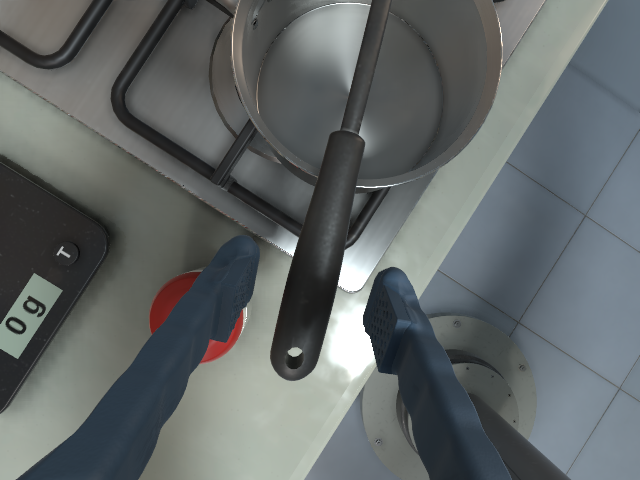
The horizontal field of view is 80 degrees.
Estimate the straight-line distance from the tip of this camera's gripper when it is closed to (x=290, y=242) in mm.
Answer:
129

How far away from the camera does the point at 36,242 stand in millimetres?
279

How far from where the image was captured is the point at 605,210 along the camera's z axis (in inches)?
47.65

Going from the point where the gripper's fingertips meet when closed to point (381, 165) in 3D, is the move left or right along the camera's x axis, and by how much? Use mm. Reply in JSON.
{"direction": "right", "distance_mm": 45}

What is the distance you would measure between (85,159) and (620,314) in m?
1.504

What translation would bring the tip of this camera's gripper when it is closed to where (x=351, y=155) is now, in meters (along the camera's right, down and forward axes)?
(0.018, -0.060, 0.001)

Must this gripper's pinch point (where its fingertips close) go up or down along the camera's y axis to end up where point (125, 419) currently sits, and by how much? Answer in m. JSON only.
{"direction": "down", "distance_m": 0.017}

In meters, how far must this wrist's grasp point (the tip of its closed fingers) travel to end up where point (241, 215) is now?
0.143

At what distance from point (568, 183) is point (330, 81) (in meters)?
1.230

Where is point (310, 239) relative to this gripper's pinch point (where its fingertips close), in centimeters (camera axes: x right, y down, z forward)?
(-0.1, -2.1, 0.3)

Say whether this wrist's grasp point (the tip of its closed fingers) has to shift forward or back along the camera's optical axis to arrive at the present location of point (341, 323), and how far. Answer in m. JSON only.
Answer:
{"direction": "forward", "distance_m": 0.135}

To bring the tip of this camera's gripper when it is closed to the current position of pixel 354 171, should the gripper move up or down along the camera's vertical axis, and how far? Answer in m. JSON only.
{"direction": "up", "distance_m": 0.053}

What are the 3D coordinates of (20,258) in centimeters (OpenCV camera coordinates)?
(-22.0, 1.4, 27.9)

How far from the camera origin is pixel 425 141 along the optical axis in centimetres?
25.9

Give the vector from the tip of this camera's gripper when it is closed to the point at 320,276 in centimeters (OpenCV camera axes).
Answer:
(0.3, -0.3, 0.3)

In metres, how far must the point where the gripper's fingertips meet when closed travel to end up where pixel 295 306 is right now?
0.014

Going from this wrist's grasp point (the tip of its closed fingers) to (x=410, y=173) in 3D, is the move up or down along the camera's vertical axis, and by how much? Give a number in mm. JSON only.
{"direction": "up", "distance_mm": 55}

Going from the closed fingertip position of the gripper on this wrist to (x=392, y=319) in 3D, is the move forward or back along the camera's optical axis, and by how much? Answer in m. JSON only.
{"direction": "back", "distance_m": 0.032}

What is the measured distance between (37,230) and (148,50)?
0.511ft

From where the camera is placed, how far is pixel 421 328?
0.140 m
